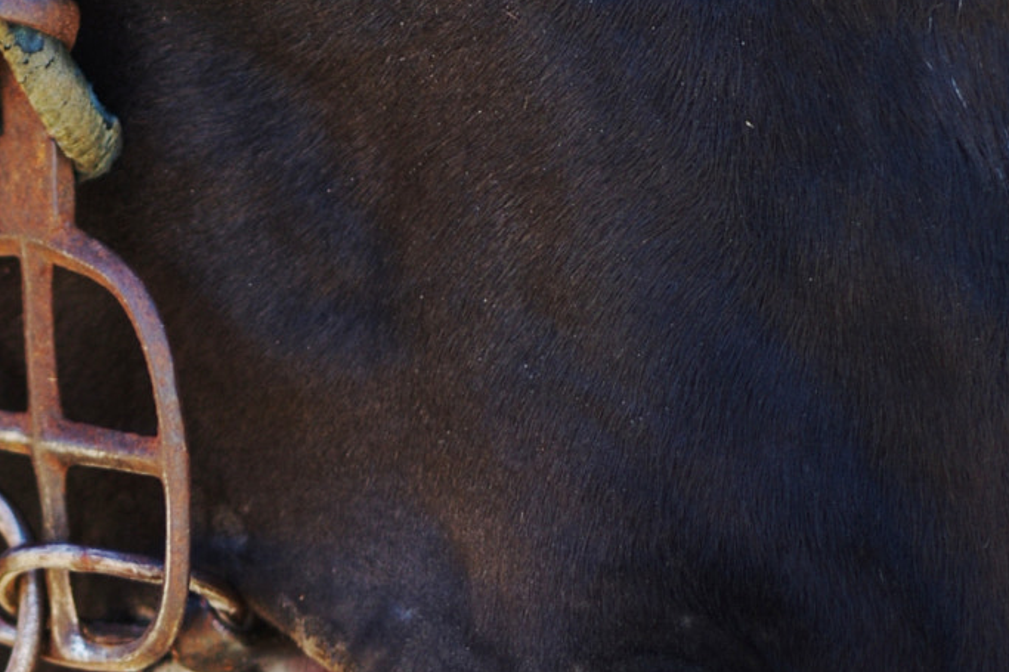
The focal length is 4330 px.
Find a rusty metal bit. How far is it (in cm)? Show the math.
Pixel: (45, 412)
Opposite edges: (8, 73), (98, 666)
Span in the image = √((98 − 8)² + (666 − 73)²) = 600 px
True span ≈ 13.8 cm
Depth = focal length × true span ÷ span in the image = 4330 × 13.8 ÷ 600 = 99.6 cm
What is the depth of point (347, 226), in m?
0.981
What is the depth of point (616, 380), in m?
0.937
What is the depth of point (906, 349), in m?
0.916
